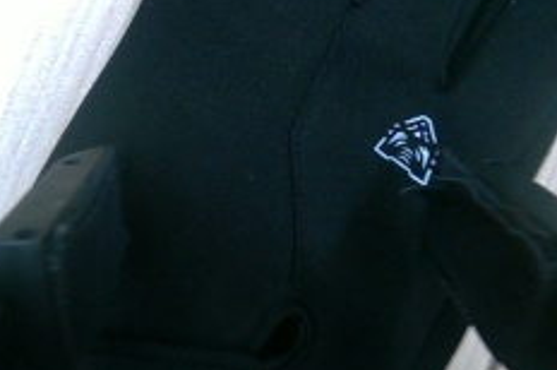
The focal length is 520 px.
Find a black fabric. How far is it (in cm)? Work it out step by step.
Location: (354, 34)
Edge pixels: (97, 82), (418, 240)
Size in the image = √((418 - 97)² + (240 - 82)²) = 358 px
Real size ≈ 7.8 cm
Distance from the camera = focal length · real size / size in the image = 520 · 7.8 / 358 = 11.3 cm
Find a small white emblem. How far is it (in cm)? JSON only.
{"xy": [406, 145], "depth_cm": 11.0}
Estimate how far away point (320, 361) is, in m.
0.103
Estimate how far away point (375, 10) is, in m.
0.116
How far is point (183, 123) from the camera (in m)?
0.108
